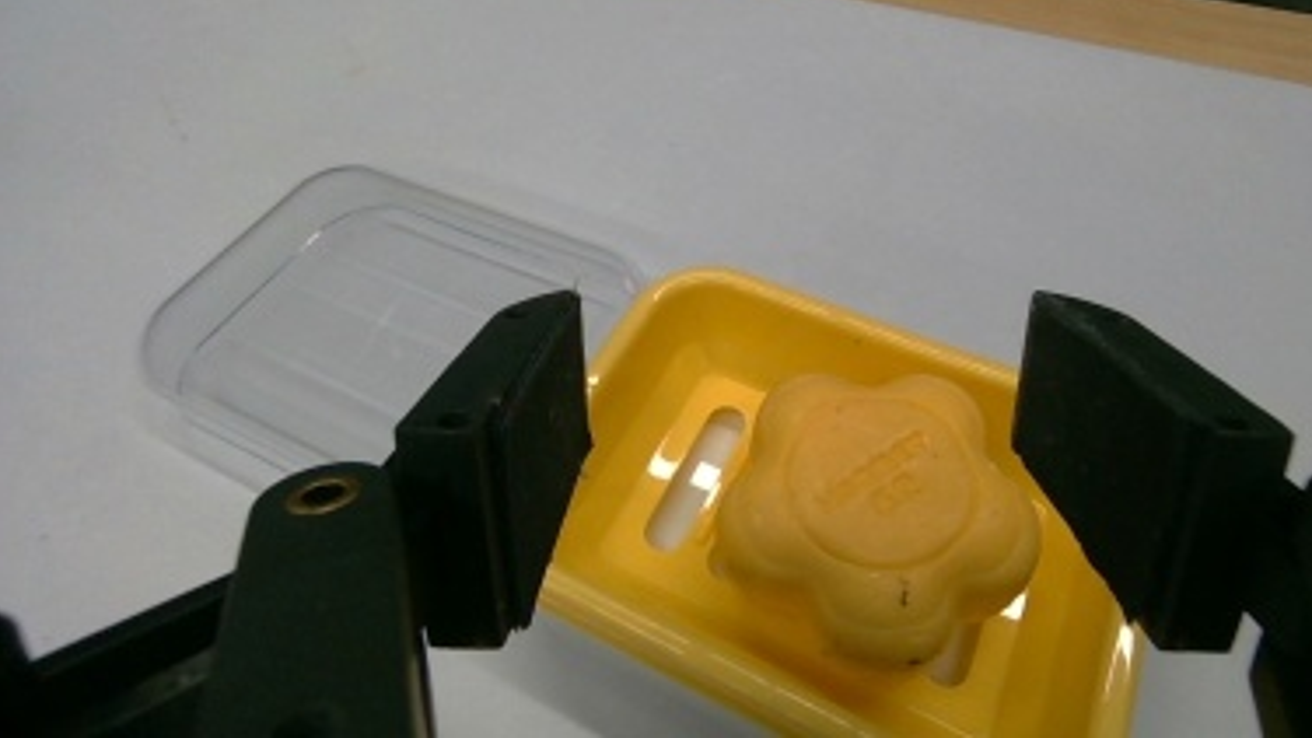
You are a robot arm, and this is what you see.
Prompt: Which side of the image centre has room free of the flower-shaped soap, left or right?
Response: Left

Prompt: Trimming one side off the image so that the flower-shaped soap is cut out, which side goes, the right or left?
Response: Right

